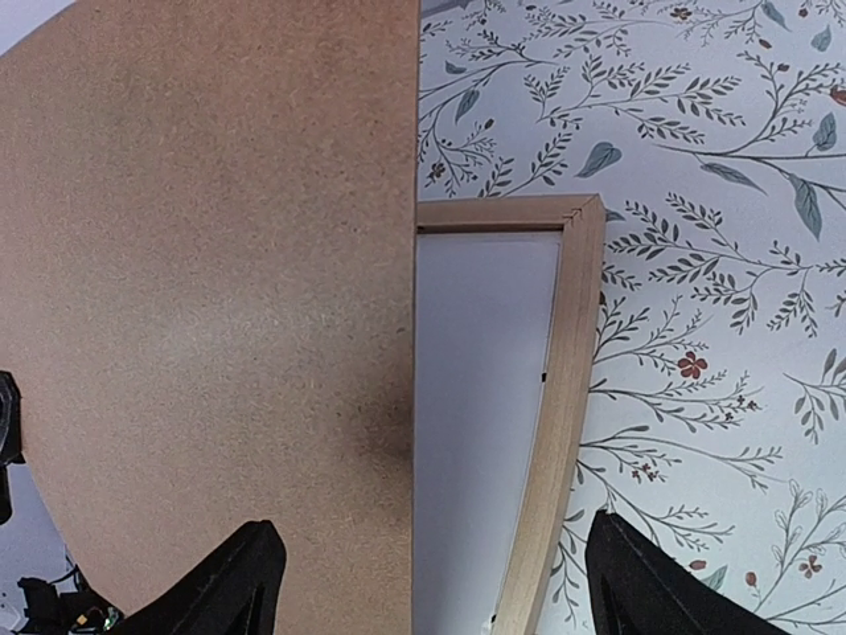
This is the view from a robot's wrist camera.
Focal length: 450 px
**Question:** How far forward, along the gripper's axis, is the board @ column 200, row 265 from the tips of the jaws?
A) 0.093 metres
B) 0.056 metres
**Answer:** B) 0.056 metres

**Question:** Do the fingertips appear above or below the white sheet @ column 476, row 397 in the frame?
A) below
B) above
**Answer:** A) below

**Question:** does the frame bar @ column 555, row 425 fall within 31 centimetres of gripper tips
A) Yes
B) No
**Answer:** A) Yes

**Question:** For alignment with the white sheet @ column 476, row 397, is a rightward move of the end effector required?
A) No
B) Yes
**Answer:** B) Yes

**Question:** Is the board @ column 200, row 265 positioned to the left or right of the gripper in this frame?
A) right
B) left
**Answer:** B) left

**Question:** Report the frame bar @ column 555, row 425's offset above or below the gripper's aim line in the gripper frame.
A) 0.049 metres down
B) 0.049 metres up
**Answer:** A) 0.049 metres down

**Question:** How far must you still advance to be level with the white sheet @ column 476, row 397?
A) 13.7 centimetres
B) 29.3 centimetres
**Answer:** A) 13.7 centimetres

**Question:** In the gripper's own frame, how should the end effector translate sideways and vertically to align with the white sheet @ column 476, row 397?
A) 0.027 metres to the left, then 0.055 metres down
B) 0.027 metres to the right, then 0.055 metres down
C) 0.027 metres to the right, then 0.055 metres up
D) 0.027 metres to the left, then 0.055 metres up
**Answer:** B) 0.027 metres to the right, then 0.055 metres down

